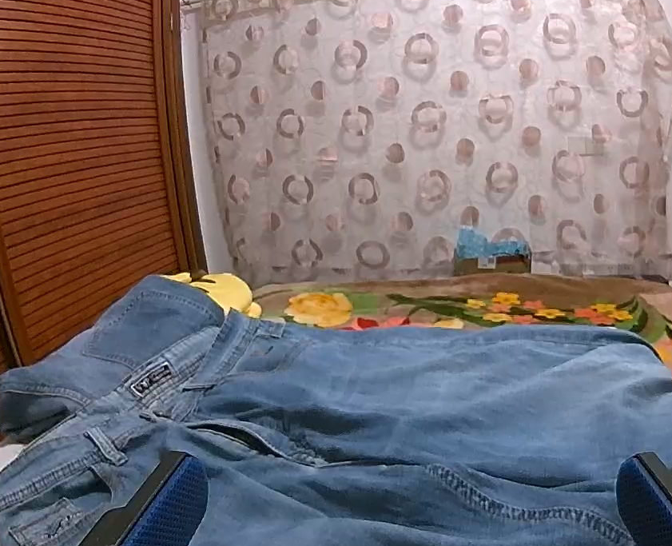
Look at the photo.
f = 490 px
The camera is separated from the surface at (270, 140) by 91.8 inches.
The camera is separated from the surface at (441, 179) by 85.3 inches.
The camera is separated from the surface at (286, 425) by 15.9 inches.
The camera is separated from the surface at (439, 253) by 88.0 inches.
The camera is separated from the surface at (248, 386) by 18.5 inches.
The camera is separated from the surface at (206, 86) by 92.7 inches.
